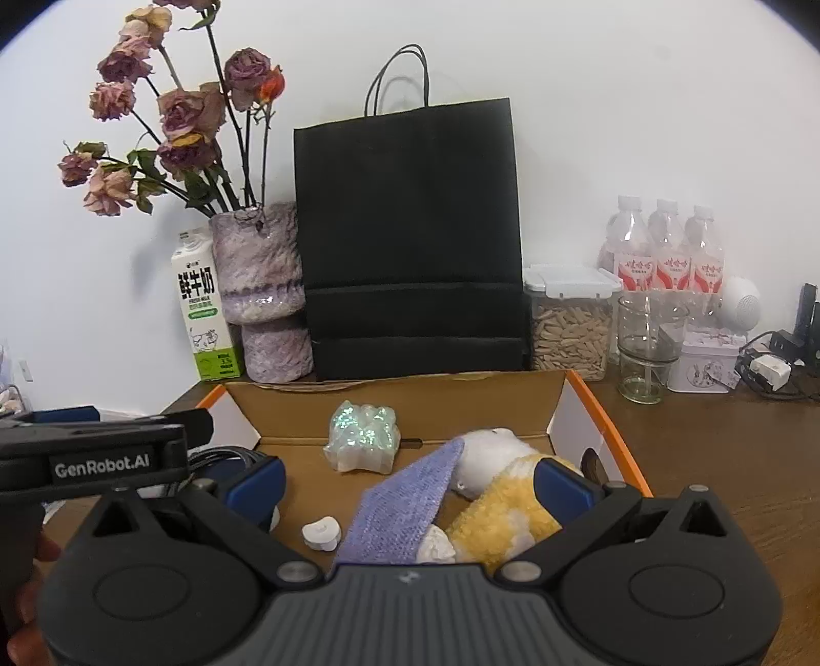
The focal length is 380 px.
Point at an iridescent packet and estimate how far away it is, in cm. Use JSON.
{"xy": [364, 436], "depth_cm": 29.4}
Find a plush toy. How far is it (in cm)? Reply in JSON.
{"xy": [508, 513], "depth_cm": 19.7}
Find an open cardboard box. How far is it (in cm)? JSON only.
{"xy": [585, 410], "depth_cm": 26.9}
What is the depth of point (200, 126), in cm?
29.2
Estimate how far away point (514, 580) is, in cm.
5.4
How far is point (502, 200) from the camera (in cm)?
35.1
